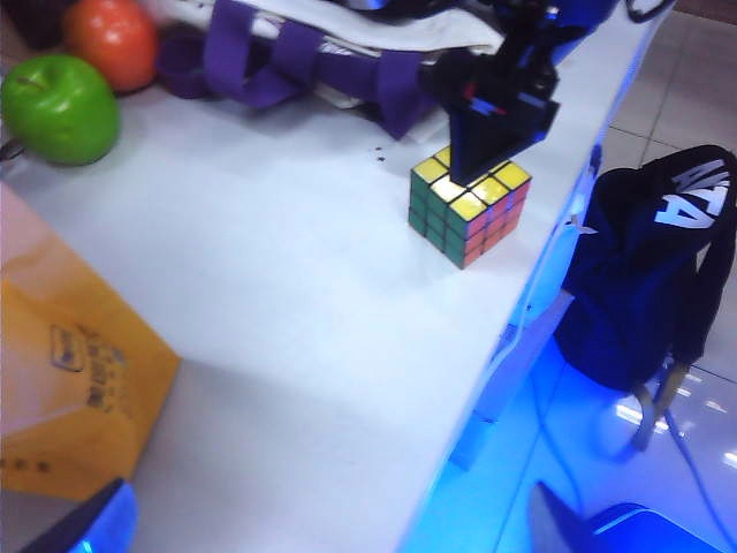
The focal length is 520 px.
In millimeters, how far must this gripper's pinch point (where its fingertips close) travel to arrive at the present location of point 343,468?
224

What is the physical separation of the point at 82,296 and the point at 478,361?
0.226 meters

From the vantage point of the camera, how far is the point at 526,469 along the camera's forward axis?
103.1 centimetres

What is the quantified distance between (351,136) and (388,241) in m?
0.112

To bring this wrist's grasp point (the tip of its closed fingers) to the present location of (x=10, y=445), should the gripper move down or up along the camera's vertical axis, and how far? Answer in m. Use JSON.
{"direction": "down", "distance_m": 0.028}

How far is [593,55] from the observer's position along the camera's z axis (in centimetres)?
47.7

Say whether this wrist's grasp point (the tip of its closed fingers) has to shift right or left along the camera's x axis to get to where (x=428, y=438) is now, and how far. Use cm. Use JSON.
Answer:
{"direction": "right", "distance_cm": 3.9}

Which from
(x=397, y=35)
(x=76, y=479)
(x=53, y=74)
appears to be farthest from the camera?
(x=397, y=35)

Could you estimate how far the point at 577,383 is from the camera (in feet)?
3.636

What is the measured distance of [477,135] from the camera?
0.896ft

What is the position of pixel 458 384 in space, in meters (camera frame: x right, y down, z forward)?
(0.051, 0.067, 0.328)

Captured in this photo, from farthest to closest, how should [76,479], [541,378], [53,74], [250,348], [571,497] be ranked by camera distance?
[541,378] → [571,497] → [53,74] → [250,348] → [76,479]

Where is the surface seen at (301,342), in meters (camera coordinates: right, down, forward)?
(-0.051, 0.043, 0.347)

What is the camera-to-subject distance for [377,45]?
423mm

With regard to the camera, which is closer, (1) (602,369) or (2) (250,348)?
(2) (250,348)

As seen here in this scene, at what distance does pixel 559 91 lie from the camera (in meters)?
0.455

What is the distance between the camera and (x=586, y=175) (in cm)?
43.0

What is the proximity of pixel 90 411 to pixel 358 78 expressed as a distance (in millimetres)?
306

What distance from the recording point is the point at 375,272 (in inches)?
14.65

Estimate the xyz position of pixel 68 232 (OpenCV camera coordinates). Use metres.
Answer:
(-0.237, -0.035, 0.402)

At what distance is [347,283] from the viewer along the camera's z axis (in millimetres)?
368

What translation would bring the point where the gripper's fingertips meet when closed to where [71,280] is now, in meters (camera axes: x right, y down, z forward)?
(-0.126, -0.037, 0.137)

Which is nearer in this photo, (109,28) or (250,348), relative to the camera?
(250,348)

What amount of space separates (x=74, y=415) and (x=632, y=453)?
1.066m

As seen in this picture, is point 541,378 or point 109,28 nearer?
point 109,28

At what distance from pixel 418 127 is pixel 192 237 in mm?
204

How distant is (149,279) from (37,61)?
0.188 meters
